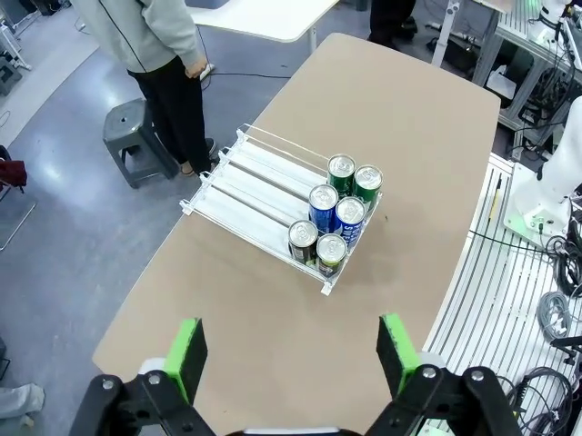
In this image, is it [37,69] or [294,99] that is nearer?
[294,99]

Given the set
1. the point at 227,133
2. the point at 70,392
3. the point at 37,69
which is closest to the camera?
the point at 70,392

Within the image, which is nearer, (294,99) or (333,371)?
(333,371)

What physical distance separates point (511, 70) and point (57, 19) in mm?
5455

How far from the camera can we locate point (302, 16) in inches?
40.57

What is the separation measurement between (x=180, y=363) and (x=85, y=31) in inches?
168.30

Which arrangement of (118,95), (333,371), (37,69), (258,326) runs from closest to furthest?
(333,371) → (258,326) → (118,95) → (37,69)

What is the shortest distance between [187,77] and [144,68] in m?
0.186

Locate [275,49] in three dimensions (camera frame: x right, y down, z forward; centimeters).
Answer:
(-12.5, -132.1, 228.2)

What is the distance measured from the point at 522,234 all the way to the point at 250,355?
792mm

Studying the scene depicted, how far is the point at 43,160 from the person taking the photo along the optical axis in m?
2.044

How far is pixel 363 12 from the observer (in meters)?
2.472

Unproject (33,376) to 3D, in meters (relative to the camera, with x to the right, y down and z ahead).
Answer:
(-1.556, 0.937, 1.358)

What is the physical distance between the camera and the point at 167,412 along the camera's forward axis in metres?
0.082

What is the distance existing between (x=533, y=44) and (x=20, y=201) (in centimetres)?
347.4

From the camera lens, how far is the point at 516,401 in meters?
0.582

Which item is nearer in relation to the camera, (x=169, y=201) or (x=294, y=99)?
(x=294, y=99)

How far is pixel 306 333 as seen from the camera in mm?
611

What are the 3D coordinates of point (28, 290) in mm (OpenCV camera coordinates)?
(-1704, 449, 1599)

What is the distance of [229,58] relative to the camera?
2260mm

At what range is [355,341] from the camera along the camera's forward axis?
59.8 cm

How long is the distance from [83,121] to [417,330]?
2667 millimetres

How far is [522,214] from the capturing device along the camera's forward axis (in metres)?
0.793
